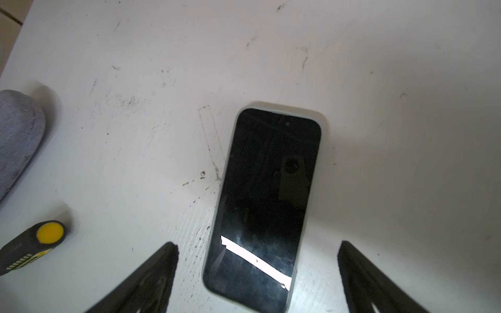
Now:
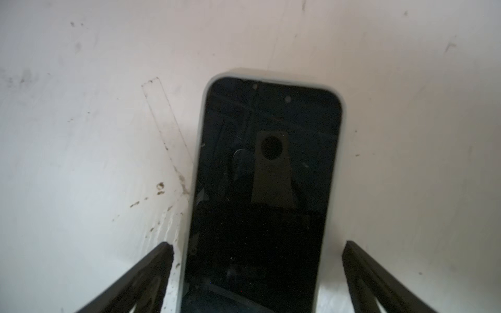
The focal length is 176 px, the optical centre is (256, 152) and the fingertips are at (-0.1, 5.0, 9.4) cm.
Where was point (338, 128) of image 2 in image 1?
[318, 145]
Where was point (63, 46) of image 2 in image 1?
[155, 83]
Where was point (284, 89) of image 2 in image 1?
[285, 117]
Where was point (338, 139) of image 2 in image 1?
[318, 153]
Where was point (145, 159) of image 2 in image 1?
[195, 155]
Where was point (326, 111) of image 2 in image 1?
[313, 131]
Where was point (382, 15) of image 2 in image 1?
[356, 73]
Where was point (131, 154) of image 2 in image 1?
[187, 151]
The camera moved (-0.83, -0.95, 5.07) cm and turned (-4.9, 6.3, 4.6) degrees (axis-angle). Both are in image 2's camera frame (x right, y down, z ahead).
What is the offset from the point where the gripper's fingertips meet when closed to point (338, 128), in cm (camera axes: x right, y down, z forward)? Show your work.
In image 1: (318, 145)
Lens distortion: small
Without the rotation = (318, 145) rotated by (4.9, -6.3, -4.6) degrees = (296, 126)
Parallax in x = 296 - 338 = -42 px
Pixels from centre = 296 - 256 = 40 px
Depth = (focal length × move right - pixels from centre × move ahead) / parallax = (176 × (-0.83) - 40 × 5.07) / (-42) = (-146.08 - 202.8) / (-42) = -348.88 / (-42) = 8.3 cm
Right of the camera ≈ 3.8 cm
Down from the camera ≈ -1.0 cm
Offset = (right, down, depth) - fingertips = (3.8, -1.0, 8.3) - (-0.1, 5.0, 9.4) = (3.9, -6.0, -1.1) cm
Is that point where the fingertips would close? no
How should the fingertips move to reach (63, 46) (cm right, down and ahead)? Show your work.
In image 1: (155, 83)
Lens distortion: small
Without the rotation = (155, 83) rotated by (4.9, -6.3, -4.6) degrees = (116, 69)
Parallax in x = 116 - 63 = 53 px
Pixels from centre = 116 - 256 = -140 px
Depth = (focal length × move right - pixels from centre × move ahead) / parallax = (176 × (-0.83) - (-140) × 5.07) / 53 = (-146.08 - (-709.8)) / 53 = 563.72 / 53 = 10.6 cm
Right of the camera ≈ -11.7 cm
Down from the camera ≈ -6.0 cm
Offset = (right, down, depth) - fingertips = (-11.7, -6.0, 10.6) - (-0.1, 5.0, 9.4) = (-11.6, -11.0, 1.2) cm
Is that point where the fingertips would close? no
